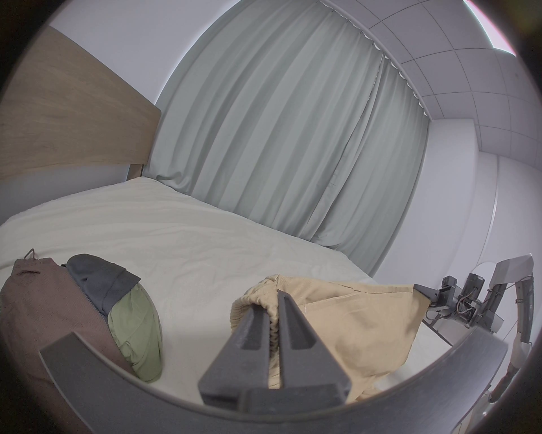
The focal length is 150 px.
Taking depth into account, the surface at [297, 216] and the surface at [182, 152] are 1045 millimetres apart.
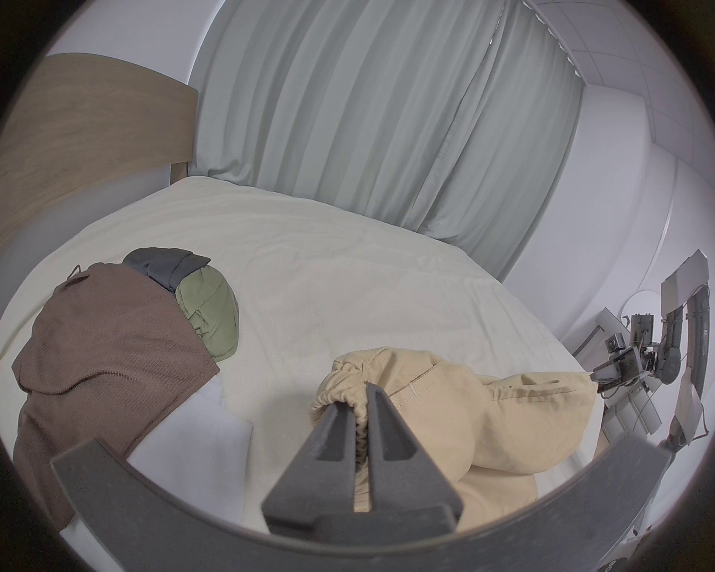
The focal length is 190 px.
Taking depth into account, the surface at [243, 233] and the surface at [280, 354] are 373 millimetres apart.
